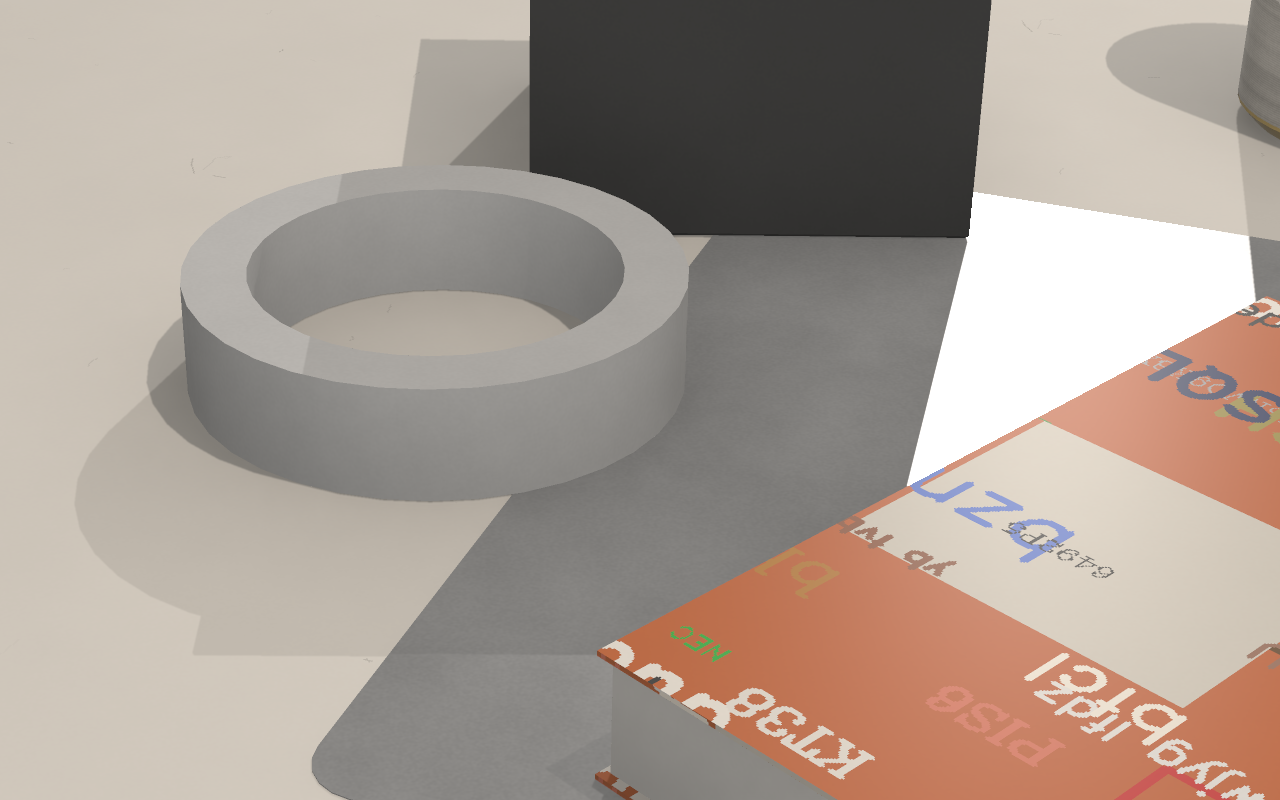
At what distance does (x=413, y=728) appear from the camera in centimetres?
40.9

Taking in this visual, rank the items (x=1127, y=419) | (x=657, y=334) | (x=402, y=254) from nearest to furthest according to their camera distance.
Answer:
(x=1127, y=419)
(x=657, y=334)
(x=402, y=254)

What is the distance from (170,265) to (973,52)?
185mm

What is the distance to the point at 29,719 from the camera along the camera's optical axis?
40.9cm

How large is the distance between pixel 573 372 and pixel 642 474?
27 millimetres

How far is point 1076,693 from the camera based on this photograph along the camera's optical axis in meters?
0.379

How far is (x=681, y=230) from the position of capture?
0.574 metres

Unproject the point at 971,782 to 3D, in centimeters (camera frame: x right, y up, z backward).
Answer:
(4.8, -5.5, -35.9)

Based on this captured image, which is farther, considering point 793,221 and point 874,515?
point 793,221

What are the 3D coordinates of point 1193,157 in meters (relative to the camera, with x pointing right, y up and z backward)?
(0.138, 0.060, -0.623)

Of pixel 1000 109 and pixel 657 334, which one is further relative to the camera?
pixel 1000 109

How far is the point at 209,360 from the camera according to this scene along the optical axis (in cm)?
48.1

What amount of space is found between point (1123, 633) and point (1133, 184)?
23.6 cm

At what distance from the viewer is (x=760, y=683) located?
0.379m

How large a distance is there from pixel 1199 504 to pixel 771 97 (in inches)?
6.68

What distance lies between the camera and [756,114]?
0.561 metres

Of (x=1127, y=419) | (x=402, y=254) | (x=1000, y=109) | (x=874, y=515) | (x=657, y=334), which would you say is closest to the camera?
(x=874, y=515)

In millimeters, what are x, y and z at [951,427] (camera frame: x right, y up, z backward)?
(62, -5, -500)

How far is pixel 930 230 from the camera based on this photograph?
57.6 cm

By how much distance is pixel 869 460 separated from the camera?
19.21 inches

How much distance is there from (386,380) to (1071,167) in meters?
0.224

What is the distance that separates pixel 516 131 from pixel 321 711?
24.6 cm

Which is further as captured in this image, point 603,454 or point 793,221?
point 793,221
